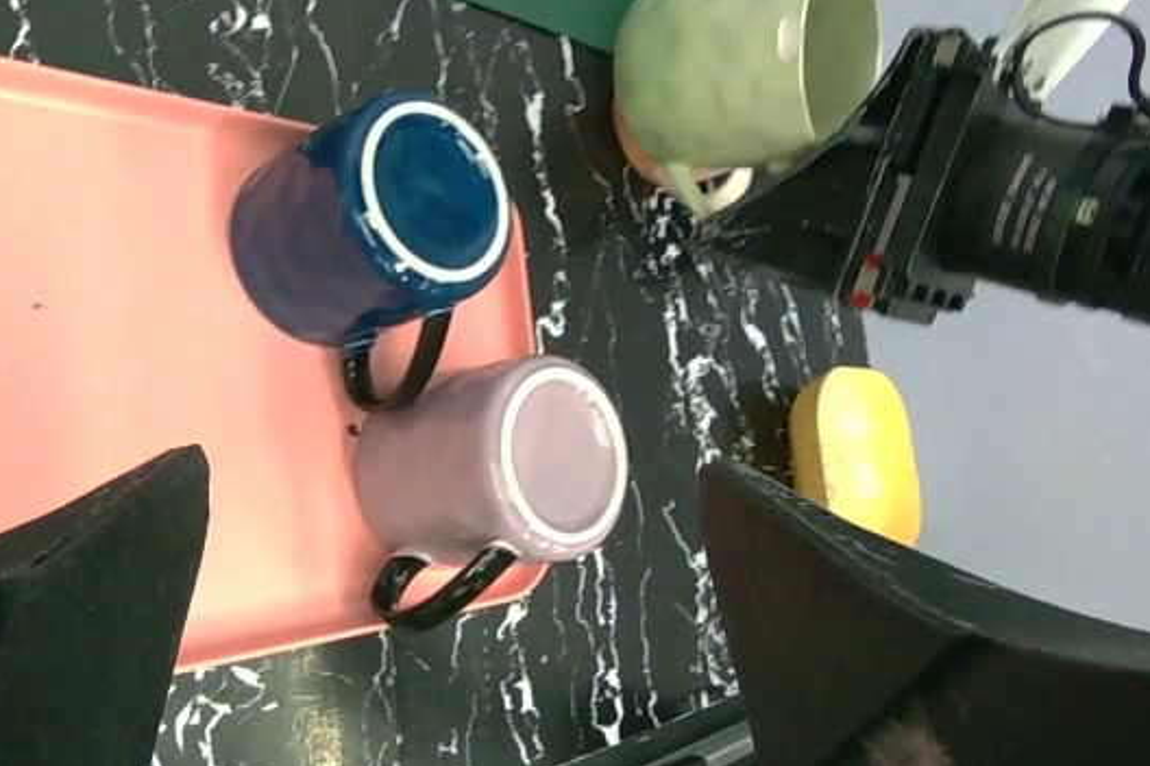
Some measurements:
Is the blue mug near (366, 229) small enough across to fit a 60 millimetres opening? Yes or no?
No
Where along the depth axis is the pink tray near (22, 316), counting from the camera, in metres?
About 0.295 metres
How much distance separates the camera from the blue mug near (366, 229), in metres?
About 0.294 metres
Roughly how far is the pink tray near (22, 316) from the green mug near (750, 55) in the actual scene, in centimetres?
About 28.5 centimetres
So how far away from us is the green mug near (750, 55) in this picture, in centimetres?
About 32.6 centimetres
